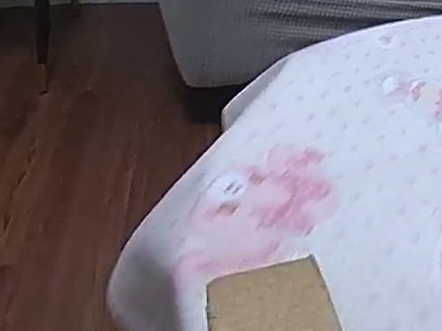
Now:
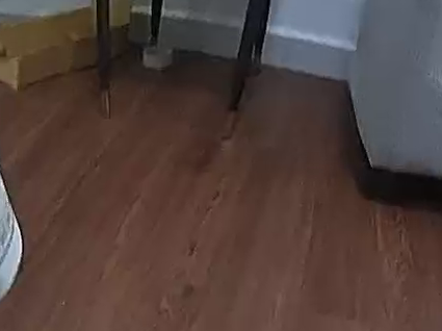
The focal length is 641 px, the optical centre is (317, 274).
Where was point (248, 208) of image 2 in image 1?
[64, 164]
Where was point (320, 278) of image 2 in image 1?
hidden
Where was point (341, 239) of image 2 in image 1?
[166, 176]
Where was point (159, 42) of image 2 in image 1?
out of view
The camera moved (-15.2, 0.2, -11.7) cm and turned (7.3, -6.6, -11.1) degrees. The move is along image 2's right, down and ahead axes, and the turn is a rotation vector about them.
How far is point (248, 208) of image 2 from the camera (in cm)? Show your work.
Same point in image 1: (64, 164)
Lens distortion: too large to triangulate
Depth by eye ≈ 122.0 cm
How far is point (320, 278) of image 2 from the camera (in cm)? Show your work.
Same point in image 1: hidden, so can't triangulate
Depth by eye ≈ 110.3 cm
